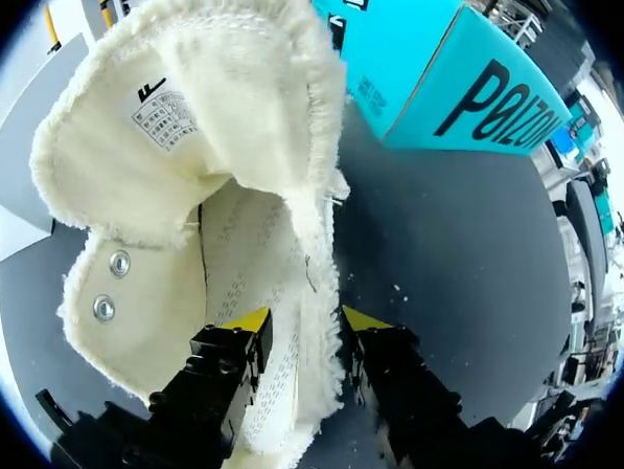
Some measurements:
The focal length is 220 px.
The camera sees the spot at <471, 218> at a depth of 7.2 in.
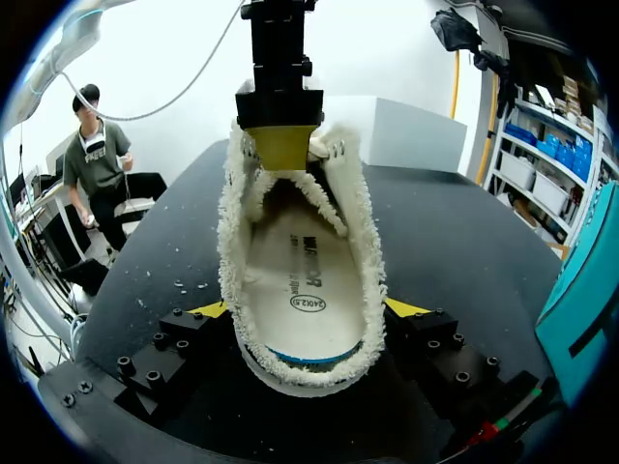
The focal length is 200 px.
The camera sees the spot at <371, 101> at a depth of 12.8 in.
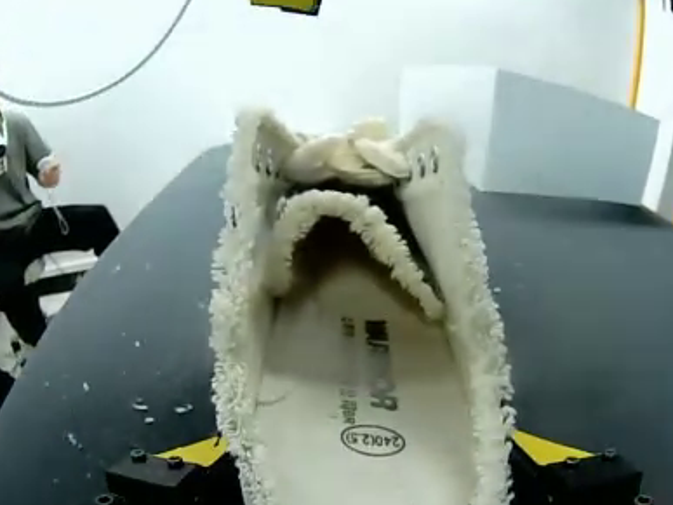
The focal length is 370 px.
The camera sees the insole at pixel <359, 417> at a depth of 3.8 in.
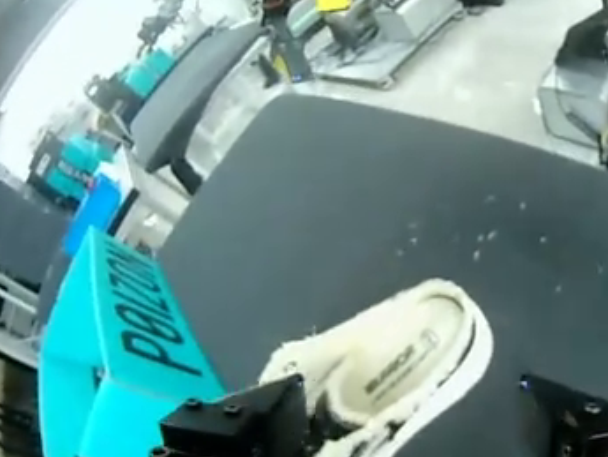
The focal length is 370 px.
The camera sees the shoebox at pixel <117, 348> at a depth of 12.7 in.
